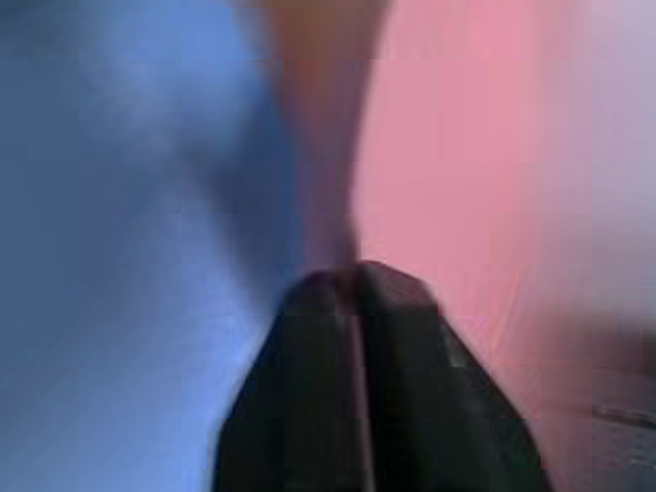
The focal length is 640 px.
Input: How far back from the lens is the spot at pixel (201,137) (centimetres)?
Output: 12.0
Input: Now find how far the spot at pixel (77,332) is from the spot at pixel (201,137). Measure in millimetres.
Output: 45
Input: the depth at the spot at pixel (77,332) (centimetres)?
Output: 11.9
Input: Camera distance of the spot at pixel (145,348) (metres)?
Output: 0.129
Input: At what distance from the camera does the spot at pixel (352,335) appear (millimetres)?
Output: 78
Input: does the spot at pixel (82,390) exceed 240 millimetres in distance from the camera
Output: nope
